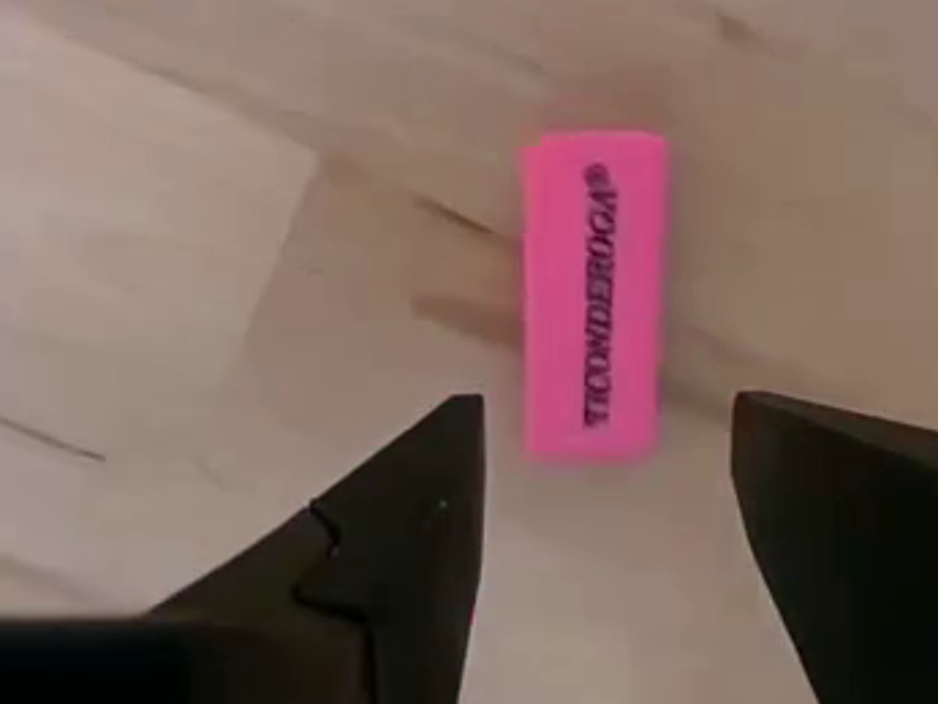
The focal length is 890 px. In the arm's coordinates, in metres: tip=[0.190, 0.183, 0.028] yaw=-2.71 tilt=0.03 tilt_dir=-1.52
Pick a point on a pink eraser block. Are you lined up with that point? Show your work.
Pink eraser block: at (591, 169)
Spot straight below the gripper: (605, 347)
Offset right in the image ≈ -0.003 m
Offset up in the image ≈ 0.027 m
Image right, in the arm's axes = (cos(yaw), sin(yaw)) = (cos(-2.71), sin(-2.71)) = (-0.908, -0.418)
Image up, in the arm's axes = (-sin(yaw), cos(yaw)) = (0.418, -0.908)
Move = offset right * image right + offset up * image up = -0.003 * (-0.908, -0.418) + 0.027 * (0.418, -0.908) = (0.014, -0.023) m
New position = tip + move = (0.190, 0.183) + (0.014, -0.023) = (0.204, 0.160) m
Distance to move = sqrt(0.014^2 + (-0.023)^2) = 0.027 m
Lined up (within 0.02 m)? 0.027 >= 0.02, so no
